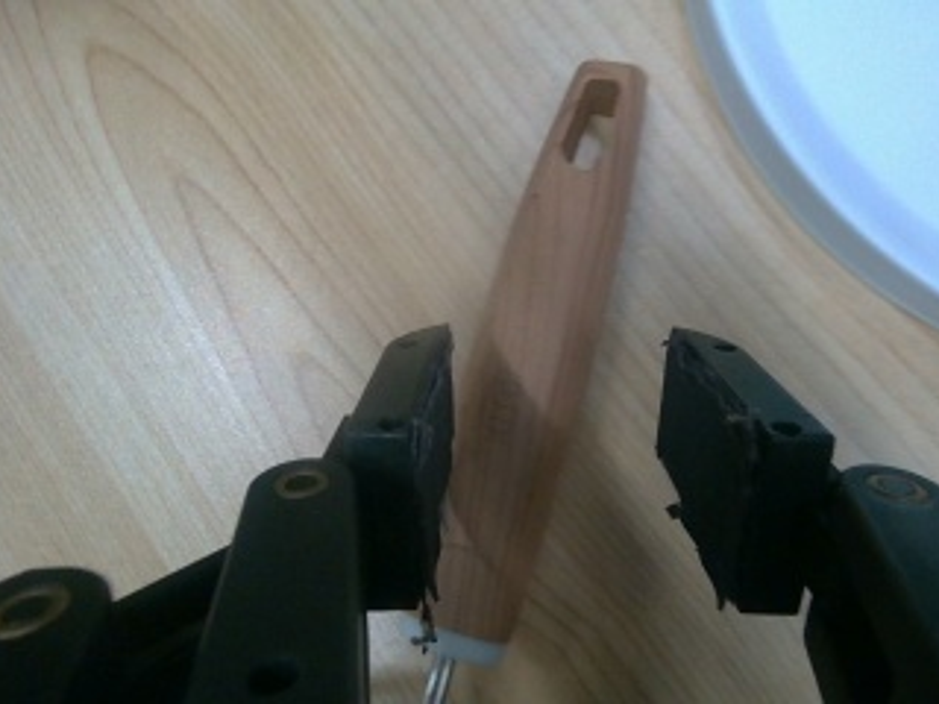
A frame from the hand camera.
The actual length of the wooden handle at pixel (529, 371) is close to 12 cm.
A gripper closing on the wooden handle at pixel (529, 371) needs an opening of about 2 cm.
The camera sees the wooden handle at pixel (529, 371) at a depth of 12 cm.
